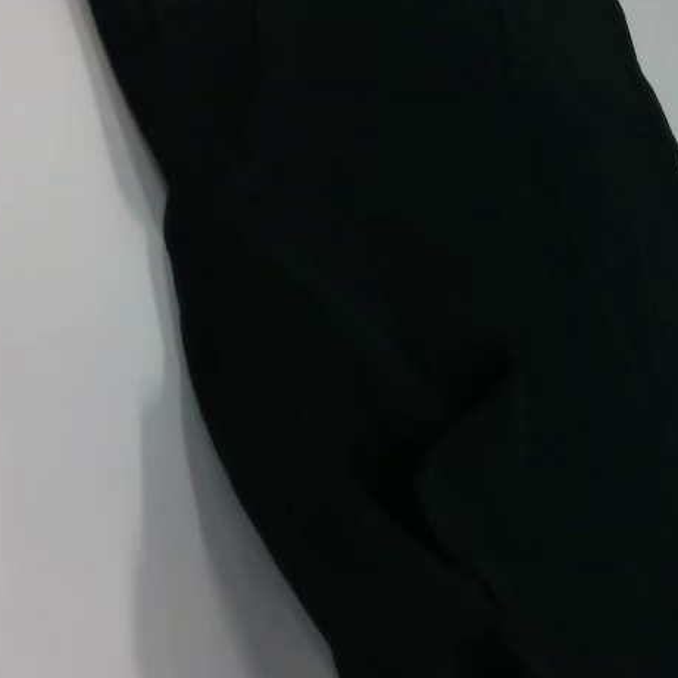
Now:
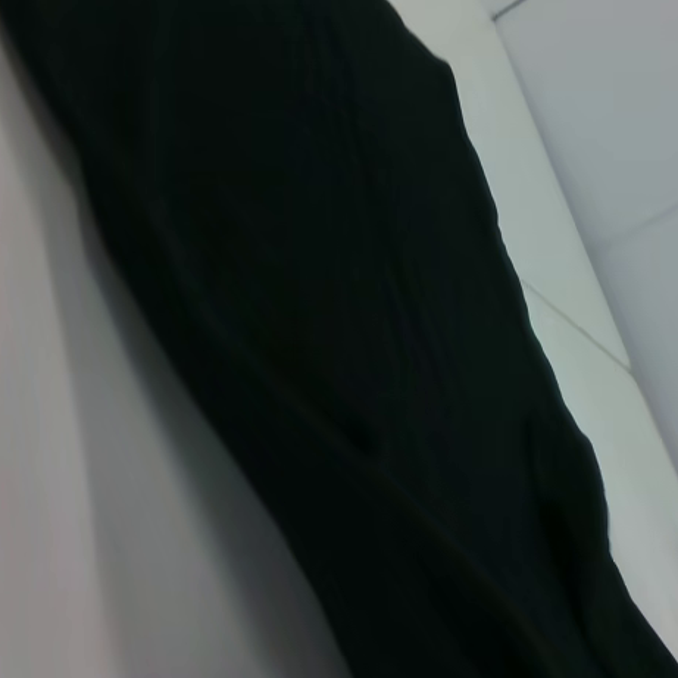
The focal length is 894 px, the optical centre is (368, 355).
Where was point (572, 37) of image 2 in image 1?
out of view
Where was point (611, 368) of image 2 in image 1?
out of view
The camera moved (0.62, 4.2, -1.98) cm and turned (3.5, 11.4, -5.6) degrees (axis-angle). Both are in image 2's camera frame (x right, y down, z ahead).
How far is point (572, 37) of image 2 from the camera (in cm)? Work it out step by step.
Match in image 1: out of view, so can't triangulate
Depth ≈ 120.1 cm
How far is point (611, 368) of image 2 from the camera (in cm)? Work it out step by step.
Match in image 1: out of view, so can't triangulate
Depth ≈ 93.3 cm
